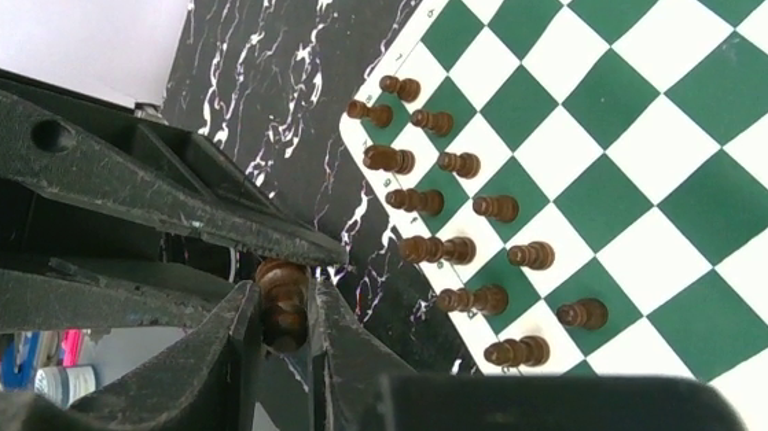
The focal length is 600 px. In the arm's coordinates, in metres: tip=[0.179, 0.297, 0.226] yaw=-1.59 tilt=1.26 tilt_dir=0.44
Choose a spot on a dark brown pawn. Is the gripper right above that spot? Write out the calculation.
Dark brown pawn: at (580, 313)
Where the gripper would land: (650, 299)
Offset right in the image ~ -0.023 m
Offset up in the image ~ -0.006 m
Image right, in the arm's axes = (cos(yaw), sin(yaw)) = (cos(-1.59), sin(-1.59)) = (-0.019, -1.000)
Image up, in the arm's axes = (-sin(yaw), cos(yaw)) = (1.000, -0.019)
Move = offset right * image right + offset up * image up = -0.023 * (-0.019, -1.000) + (-0.006) * (1.000, -0.019) = (-0.006, 0.023) m
New position = tip + move = (0.179, 0.297) + (-0.006, 0.023) = (0.173, 0.320) m
Distance to move = sqrt((-0.006)**2 + 0.023**2) = 0.024 m
Lined up (within 0.02 m)? 0.024 >= 0.02, so no
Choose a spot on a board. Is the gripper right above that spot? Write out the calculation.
Board: at (645, 39)
Where the gripper would land: (650, 299)
Offset right in the image ~ 0.010 m
Offset up in the image ~ 0.123 m
Image right, in the arm's axes = (cos(yaw), sin(yaw)) = (cos(-1.59), sin(-1.59)) = (-0.019, -1.000)
Image up, in the arm's axes = (-sin(yaw), cos(yaw)) = (1.000, -0.019)
Move = offset right * image right + offset up * image up = 0.010 * (-0.019, -1.000) + 0.123 * (1.000, -0.019) = (0.123, -0.012) m
New position = tip + move = (0.179, 0.297) + (0.123, -0.012) = (0.302, 0.285) m
Distance to move = sqrt(0.123**2 + (-0.012)**2) = 0.124 m
Lined up (within 0.02 m)? 0.124 >= 0.02, so no
